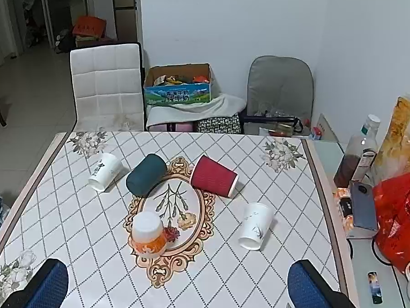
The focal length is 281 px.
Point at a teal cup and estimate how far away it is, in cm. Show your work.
Pixel: (146, 170)
Edges: (131, 192), (162, 158)
Apparent size = sqrt((162 - 131)^2 + (192 - 158)^2) = 46 px
Real size ≈ 12.6 cm
Depth = focal length * real size / apparent size = 281 * 12.6 / 46 = 77.0 cm
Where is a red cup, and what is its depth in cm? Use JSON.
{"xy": [215, 175], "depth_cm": 70.5}
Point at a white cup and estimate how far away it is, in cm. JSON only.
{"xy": [104, 170], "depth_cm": 75.7}
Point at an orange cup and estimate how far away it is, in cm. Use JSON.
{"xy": [148, 234], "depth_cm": 58.1}
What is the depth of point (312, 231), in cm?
66.5
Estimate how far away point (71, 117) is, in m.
2.526
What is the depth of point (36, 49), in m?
4.202
